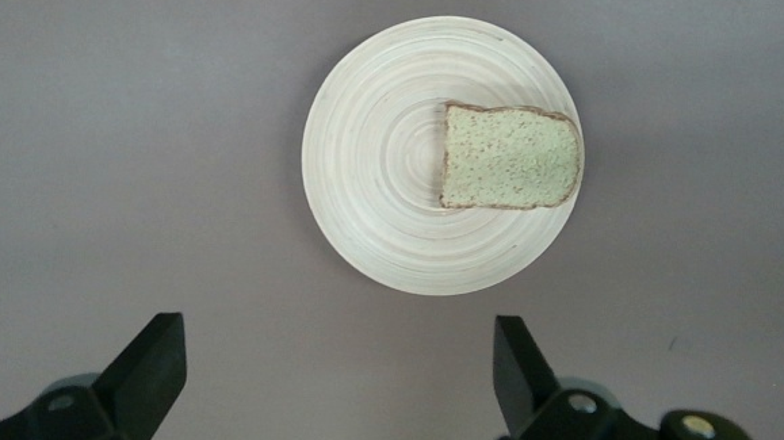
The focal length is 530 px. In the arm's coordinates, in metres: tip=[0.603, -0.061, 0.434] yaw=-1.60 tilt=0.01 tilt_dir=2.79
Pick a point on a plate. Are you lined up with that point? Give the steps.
Plate: at (382, 157)
Going straight down, the gripper lands at: (365, 167)
Gap right in the picture ≈ 0.020 m
Gap up in the picture ≈ 0.010 m
Picture right, in the arm's axes = (cos(yaw), sin(yaw)) = (cos(-1.60), sin(-1.60)) = (-0.029, -1.000)
Picture up, in the arm's axes = (-sin(yaw), cos(yaw)) = (1.000, -0.029)
Move = gap right × picture right + gap up × picture up = 0.020 × (-0.029, -1.000) + 0.010 × (1.000, -0.029) = (0.009, -0.020) m
New position = tip + move = (0.603, -0.061) + (0.009, -0.020) = (0.612, -0.081) m
Distance to move = √(0.009² + (-0.020)²) = 0.022 m
Lined up (within 0.02 m)? 0.022 ≥ 0.02, so no
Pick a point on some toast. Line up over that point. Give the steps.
Toast: at (509, 157)
Going straight down, the gripper lands at: (365, 167)
Gap right in the picture ≈ 0.156 m
Gap up in the picture ≈ 0.011 m
Picture right, in the arm's axes = (cos(yaw), sin(yaw)) = (cos(-1.60), sin(-1.60)) = (-0.029, -1.000)
Picture up, in the arm's axes = (-sin(yaw), cos(yaw)) = (1.000, -0.029)
Move = gap right × picture right + gap up × picture up = 0.156 × (-0.029, -1.000) + 0.011 × (1.000, -0.029) = (0.006, -0.156) m
New position = tip + move = (0.603, -0.061) + (0.006, -0.156) = (0.609, -0.217) m
Distance to move = √(0.006² + (-0.156)²) = 0.156 m
Lined up to begin with (within 0.02 m)? 0.156 ≥ 0.02, so no
